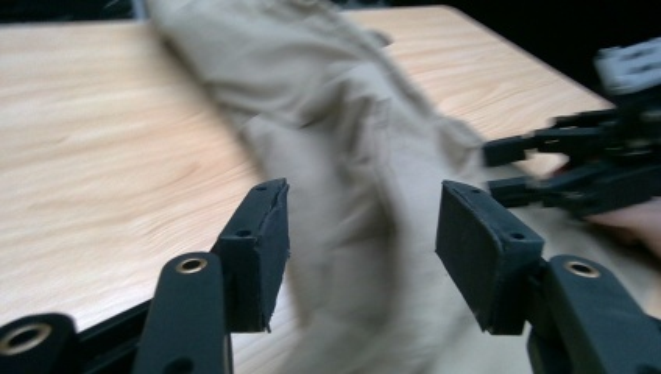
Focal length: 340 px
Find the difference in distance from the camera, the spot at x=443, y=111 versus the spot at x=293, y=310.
0.182 metres
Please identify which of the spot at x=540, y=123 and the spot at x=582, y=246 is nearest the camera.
the spot at x=582, y=246
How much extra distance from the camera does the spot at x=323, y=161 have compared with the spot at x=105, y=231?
0.059 metres
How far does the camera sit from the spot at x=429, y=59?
0.459 metres
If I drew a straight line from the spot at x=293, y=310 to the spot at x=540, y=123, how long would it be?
0.371 metres
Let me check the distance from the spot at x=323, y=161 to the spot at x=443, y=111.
0.186 metres
